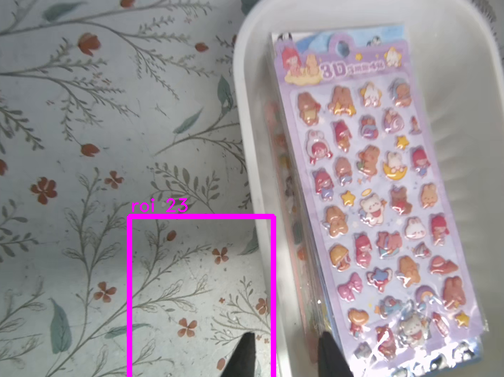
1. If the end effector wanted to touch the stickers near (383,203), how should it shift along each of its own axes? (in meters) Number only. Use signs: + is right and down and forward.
0.061, -0.024, 0.071
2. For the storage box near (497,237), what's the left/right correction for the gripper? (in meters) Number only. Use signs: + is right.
0.139
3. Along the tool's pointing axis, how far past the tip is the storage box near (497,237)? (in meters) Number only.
0.069
